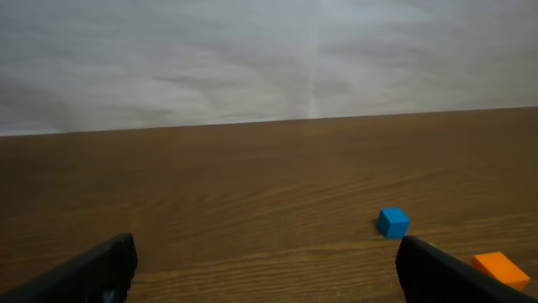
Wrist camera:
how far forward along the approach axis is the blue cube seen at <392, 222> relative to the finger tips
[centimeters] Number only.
20
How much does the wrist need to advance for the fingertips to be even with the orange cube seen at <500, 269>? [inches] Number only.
4
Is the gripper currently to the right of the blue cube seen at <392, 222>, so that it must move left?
no
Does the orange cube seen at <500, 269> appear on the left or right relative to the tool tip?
right
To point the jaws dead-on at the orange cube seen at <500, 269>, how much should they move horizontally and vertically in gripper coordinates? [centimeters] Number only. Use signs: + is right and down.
(19, 11)
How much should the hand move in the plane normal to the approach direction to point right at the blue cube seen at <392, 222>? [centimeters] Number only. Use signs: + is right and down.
(15, 16)
